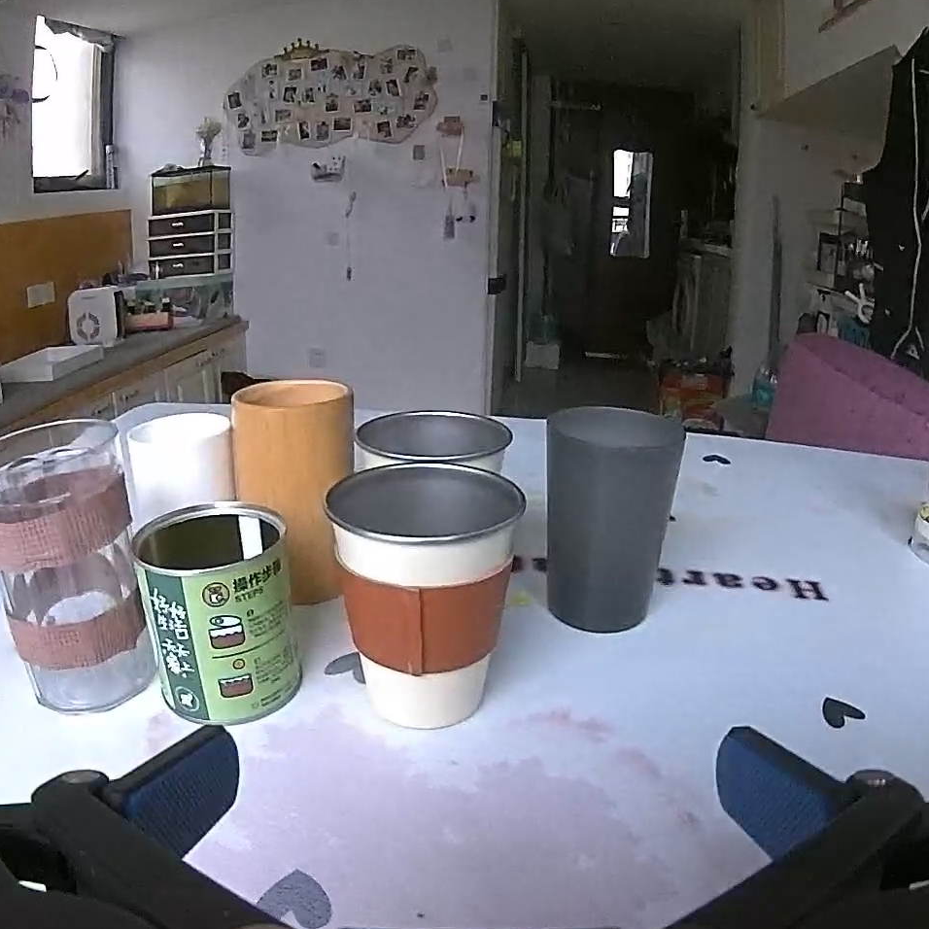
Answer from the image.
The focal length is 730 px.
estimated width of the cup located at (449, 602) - 68 mm
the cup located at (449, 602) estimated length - 117 mm
